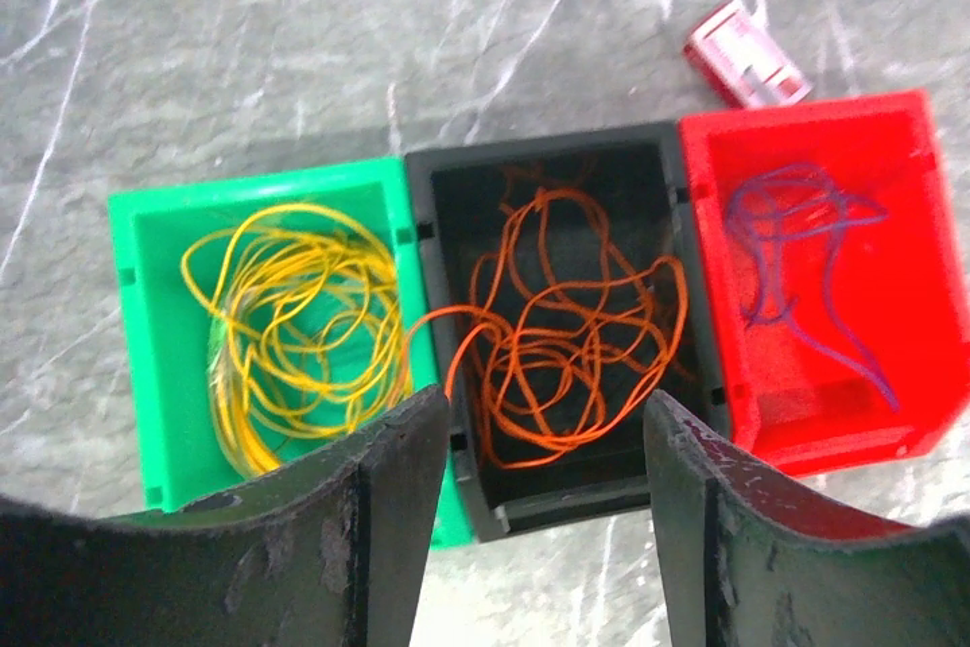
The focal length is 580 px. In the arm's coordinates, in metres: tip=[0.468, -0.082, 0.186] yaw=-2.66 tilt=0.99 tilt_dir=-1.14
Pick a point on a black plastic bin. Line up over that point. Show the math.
Black plastic bin: at (589, 485)
Where the gripper would land: (534, 390)
Gap right in the image ≈ 0.026 m
Gap up in the image ≈ -0.044 m
Image right, in the arm's axes = (cos(yaw), sin(yaw)) = (cos(-2.66), sin(-2.66)) = (-0.886, -0.463)
Image up, in the arm's axes = (-sin(yaw), cos(yaw)) = (0.463, -0.886)
Move = gap right × image right + gap up × image up = 0.026 × (-0.886, -0.463) + (-0.044) × (0.463, -0.886) = (-0.043, 0.027) m
Goal = tip + move = (0.468, -0.082) + (-0.043, 0.027) = (0.425, -0.055) m
Length of the move = √((-0.043)² + 0.027²) = 0.051 m
Lined up already (within 0.02 m)? 0.051 ≥ 0.02, so no
